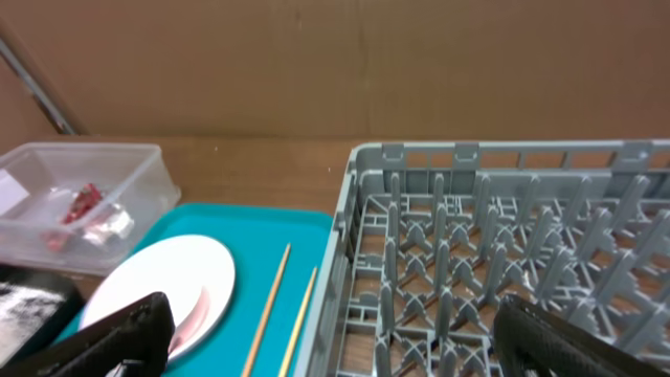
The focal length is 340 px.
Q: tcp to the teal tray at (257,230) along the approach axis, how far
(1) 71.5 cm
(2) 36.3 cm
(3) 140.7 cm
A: 2
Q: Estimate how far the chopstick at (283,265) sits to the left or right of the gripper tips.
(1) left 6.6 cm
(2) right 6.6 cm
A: 1
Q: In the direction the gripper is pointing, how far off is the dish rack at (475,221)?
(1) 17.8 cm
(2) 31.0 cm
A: 2
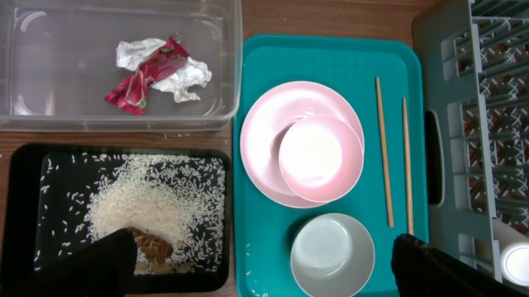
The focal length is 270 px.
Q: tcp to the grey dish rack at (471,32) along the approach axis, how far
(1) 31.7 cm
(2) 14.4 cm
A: 1
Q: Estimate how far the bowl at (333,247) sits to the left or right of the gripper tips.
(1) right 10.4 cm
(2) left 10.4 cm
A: 1
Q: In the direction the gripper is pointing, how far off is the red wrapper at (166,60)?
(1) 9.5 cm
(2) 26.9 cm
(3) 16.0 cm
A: 2
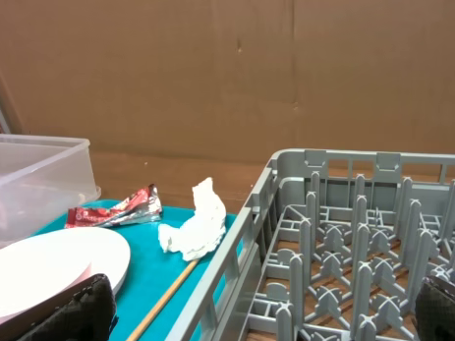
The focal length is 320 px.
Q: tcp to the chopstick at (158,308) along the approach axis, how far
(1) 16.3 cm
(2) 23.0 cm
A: 1
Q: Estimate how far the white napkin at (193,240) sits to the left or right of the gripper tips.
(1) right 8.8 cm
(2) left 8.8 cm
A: 2
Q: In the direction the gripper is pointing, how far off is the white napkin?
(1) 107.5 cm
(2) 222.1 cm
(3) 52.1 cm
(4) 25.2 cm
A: 4
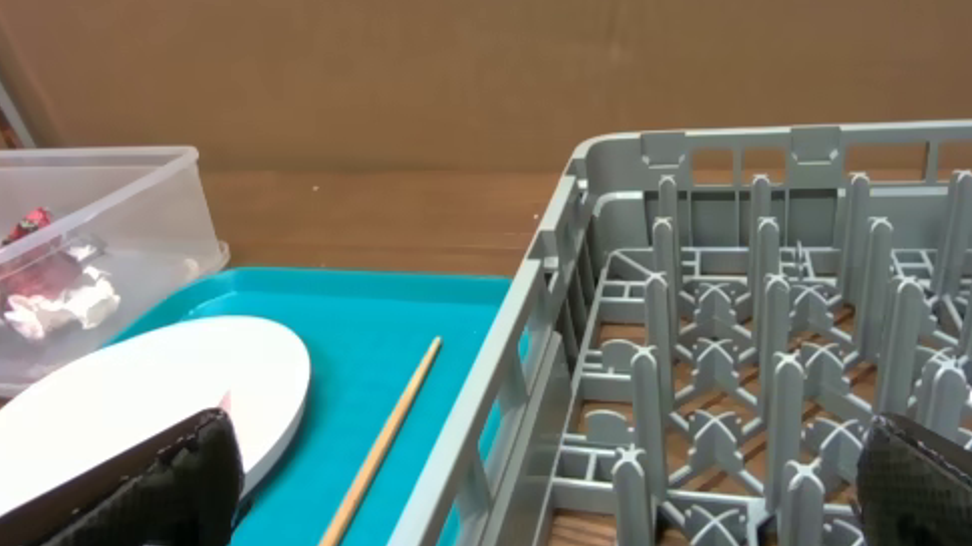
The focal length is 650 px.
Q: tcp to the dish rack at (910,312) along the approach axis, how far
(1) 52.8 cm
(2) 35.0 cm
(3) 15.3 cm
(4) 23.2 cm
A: 3
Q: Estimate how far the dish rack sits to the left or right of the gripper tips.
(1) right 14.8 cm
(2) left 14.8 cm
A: 1
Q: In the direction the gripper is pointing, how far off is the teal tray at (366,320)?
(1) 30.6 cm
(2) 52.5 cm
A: 1
